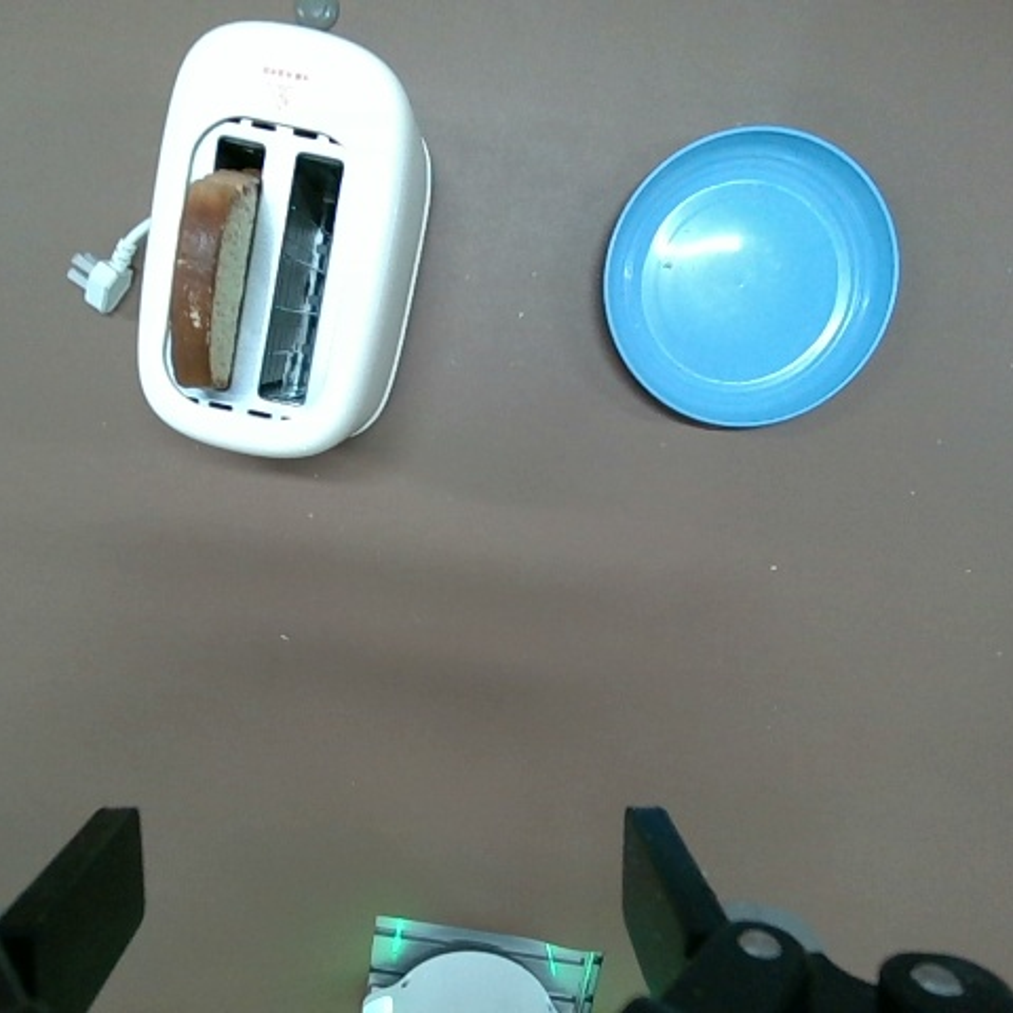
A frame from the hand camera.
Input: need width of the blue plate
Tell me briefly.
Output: 0.196 meters, roughly.
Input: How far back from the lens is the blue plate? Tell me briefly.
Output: 0.567 meters from the camera.
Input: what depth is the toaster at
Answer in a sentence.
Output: Its depth is about 0.411 meters.
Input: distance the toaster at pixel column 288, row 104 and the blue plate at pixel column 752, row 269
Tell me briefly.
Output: Straight line: 0.335 meters.
